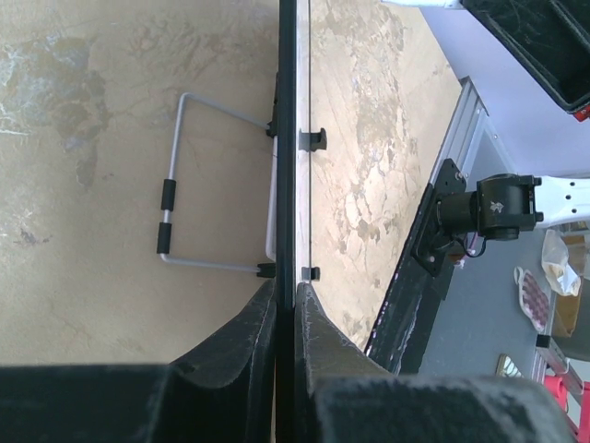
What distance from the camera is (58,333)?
28.7 cm

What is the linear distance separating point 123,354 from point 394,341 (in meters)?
0.35

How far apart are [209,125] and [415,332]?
0.40 meters

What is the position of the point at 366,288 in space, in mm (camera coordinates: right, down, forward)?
(93, 86, 508)

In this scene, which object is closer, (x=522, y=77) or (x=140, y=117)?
(x=140, y=117)

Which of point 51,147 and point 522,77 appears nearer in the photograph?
point 51,147

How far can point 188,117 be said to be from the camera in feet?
1.20

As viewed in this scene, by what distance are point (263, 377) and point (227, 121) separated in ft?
1.13

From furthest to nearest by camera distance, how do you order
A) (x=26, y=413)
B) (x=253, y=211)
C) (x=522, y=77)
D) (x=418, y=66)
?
1. (x=522, y=77)
2. (x=418, y=66)
3. (x=253, y=211)
4. (x=26, y=413)

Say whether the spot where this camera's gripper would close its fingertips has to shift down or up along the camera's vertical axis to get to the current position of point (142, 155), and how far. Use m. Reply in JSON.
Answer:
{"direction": "up", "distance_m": 0.081}

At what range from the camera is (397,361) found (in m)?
0.53

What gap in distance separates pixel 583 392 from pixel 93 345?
1.14m

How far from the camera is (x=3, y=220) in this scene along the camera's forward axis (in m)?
0.27

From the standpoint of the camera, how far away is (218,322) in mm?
369

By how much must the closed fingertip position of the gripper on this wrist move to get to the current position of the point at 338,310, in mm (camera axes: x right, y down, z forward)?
(55, 81, 324)

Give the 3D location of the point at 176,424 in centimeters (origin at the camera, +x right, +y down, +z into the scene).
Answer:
(-1.1, 2.0, 3.8)

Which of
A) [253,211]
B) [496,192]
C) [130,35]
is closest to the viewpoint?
[130,35]

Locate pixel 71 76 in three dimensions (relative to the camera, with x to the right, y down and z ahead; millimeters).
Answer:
(-170, -111, 307)

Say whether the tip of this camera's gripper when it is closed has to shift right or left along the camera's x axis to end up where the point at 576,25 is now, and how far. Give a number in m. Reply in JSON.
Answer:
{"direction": "right", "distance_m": 0.125}

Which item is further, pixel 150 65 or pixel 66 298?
pixel 150 65

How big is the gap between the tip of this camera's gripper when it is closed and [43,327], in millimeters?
224

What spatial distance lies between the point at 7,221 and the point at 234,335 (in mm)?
257

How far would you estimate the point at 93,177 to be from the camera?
311 mm

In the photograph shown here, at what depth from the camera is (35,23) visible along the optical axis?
0.29m

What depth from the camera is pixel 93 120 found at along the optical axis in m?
0.31

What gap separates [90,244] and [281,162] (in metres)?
0.24

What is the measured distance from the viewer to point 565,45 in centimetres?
17.5
